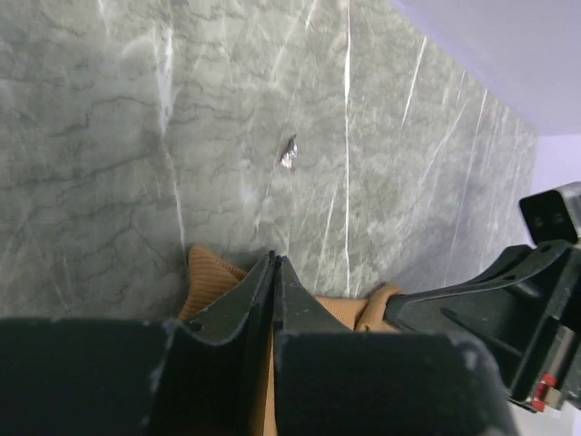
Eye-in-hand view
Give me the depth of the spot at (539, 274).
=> 21.6 centimetres
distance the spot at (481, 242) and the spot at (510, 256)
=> 17.5 centimetres
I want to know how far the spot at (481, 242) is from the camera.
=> 40.5 centimetres
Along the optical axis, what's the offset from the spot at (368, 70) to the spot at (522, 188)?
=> 35.0 centimetres
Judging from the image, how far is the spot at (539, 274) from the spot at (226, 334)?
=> 22.2 centimetres
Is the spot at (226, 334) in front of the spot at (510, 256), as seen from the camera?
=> yes
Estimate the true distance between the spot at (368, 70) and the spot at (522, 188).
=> 47.3 centimetres
